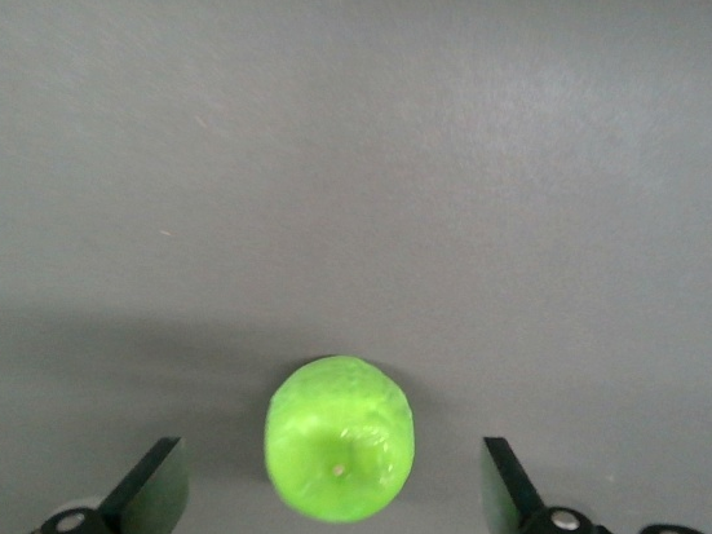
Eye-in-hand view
<question>Looking at this photo, what's the depth of the surface at (101, 363) in cm?</question>
<answer>28</answer>
<question>How far off is the surface at (44, 340) from whoever took this picture in cm?</question>
<answer>28</answer>
<question>What distance is there between the surface at (101, 363) and the surface at (44, 340) in cm?</question>
<answer>3</answer>
